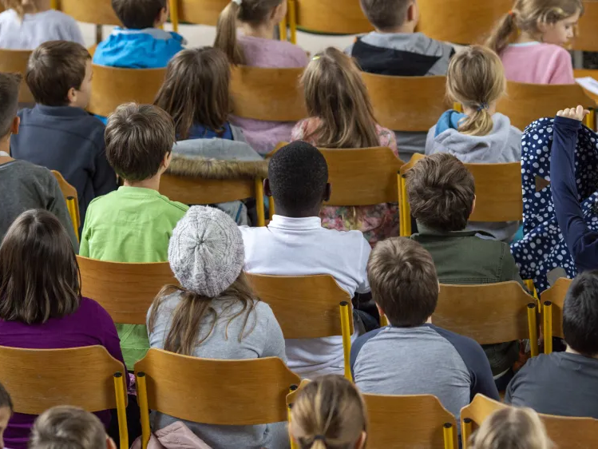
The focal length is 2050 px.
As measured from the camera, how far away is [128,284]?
6.32 metres

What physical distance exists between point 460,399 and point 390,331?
0.30 metres

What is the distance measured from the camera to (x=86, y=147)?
8266 millimetres

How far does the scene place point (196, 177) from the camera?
26.2 feet

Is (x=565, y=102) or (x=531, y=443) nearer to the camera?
(x=531, y=443)

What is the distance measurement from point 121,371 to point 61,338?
0.93ft

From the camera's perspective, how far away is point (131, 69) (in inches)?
368

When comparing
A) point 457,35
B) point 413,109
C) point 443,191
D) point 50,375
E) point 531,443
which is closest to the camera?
point 531,443

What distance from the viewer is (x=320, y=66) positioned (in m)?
8.16

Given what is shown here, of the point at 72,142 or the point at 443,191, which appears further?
the point at 72,142

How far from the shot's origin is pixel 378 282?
5.55m

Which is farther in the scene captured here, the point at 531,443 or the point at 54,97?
the point at 54,97

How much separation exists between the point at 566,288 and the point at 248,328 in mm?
983

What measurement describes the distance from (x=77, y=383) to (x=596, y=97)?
17.1 ft

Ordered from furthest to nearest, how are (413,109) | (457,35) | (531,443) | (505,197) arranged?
1. (457,35)
2. (413,109)
3. (505,197)
4. (531,443)

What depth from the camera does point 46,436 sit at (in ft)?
13.7

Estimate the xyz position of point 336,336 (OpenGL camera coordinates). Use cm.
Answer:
(12, -36, -659)

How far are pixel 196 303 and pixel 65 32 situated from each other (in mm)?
5200

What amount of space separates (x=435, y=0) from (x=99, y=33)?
3358 mm

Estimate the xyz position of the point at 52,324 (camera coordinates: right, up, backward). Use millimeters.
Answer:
(-685, -278, -5700)

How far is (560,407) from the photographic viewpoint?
197 inches

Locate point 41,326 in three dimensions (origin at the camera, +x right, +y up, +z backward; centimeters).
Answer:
(-72, -28, -570)

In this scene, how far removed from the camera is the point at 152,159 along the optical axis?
7059 mm
